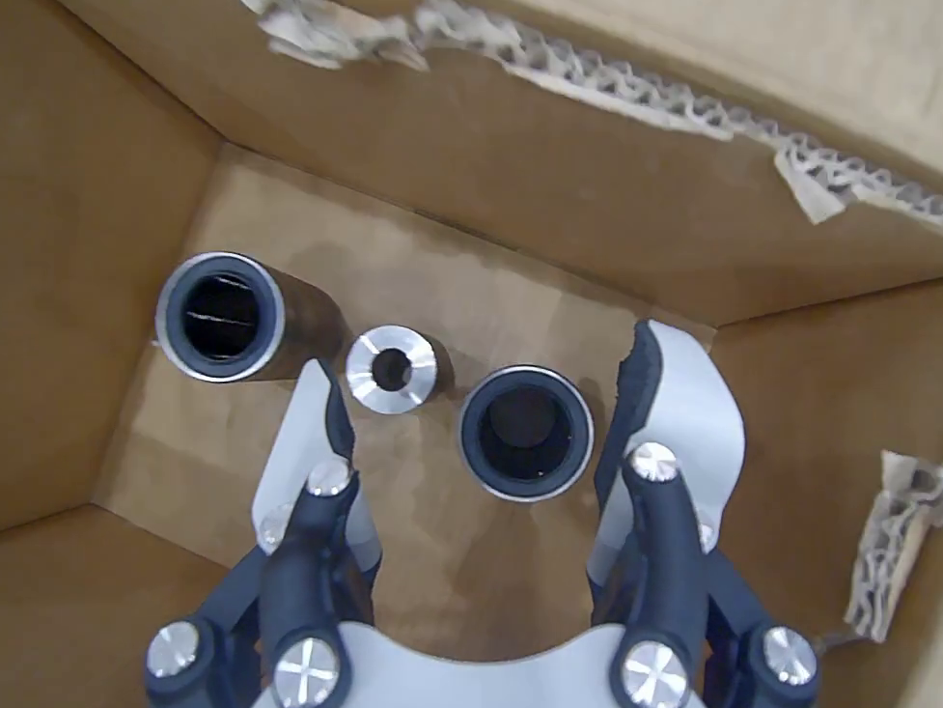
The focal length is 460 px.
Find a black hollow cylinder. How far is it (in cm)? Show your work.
Position in the image: (232, 318)
Edge pixels: (249, 258), (249, 380)
Size in pixels = 380 - 258 = 122 px
Actual size: about 4.7 cm
Depth = focal length * actual size / size in pixels = 460 * 4.7 / 122 = 17.7 cm
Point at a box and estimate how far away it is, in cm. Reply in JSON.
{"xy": [819, 123], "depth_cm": 8.5}
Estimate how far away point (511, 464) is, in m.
0.183
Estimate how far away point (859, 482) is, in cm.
11.2
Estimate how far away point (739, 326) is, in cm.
21.5
